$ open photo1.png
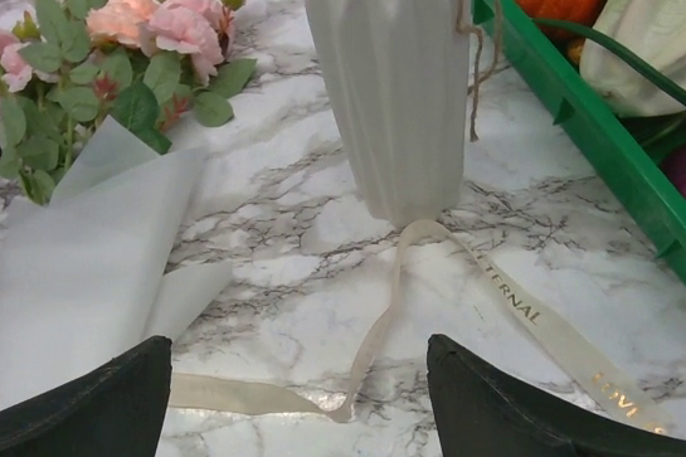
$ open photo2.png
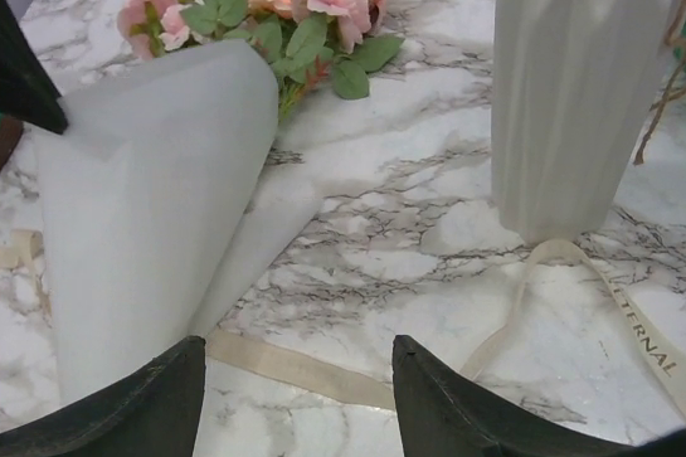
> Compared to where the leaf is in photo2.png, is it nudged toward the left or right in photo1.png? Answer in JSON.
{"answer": "left"}
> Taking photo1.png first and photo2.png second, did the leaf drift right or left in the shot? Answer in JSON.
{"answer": "right"}
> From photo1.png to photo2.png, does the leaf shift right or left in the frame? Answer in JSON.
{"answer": "right"}
